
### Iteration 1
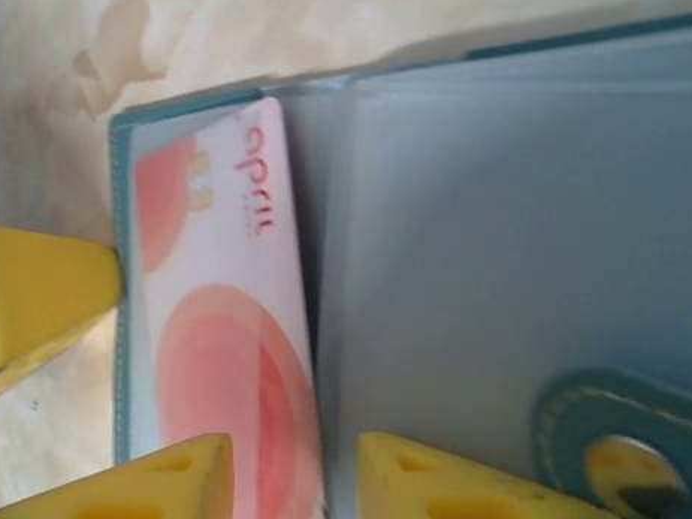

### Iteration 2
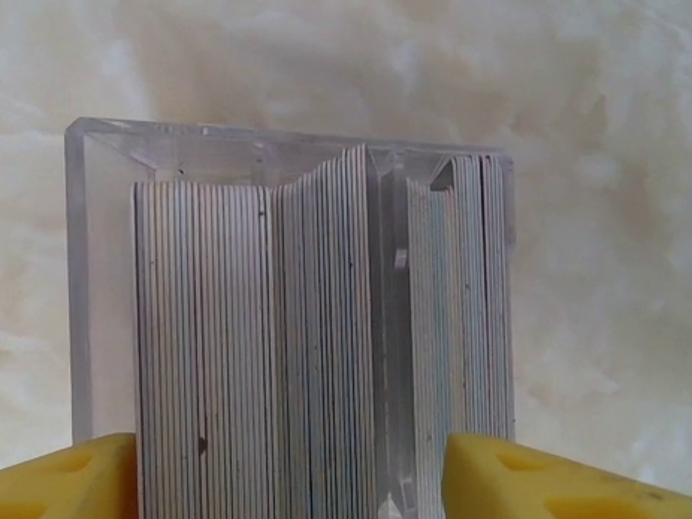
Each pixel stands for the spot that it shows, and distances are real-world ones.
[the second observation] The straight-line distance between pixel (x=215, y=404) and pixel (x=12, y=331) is 8.6 centimetres.
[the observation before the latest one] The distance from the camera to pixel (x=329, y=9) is 10.3 centimetres.

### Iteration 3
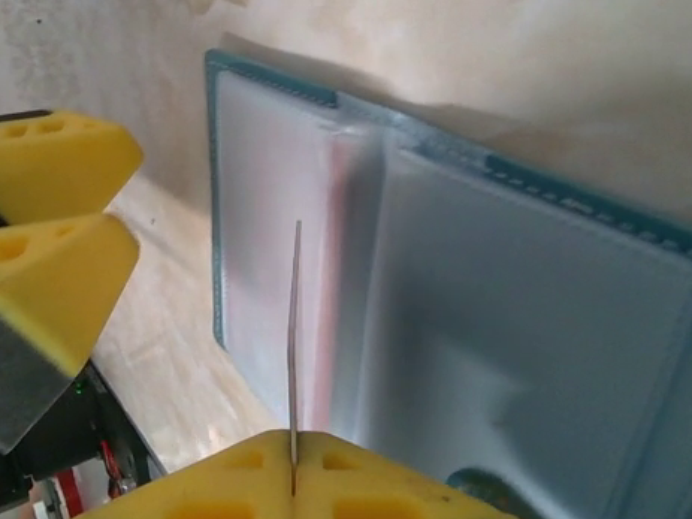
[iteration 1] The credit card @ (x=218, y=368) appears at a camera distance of 11.5 centimetres.
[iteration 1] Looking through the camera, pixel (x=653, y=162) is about 7.3 centimetres away.
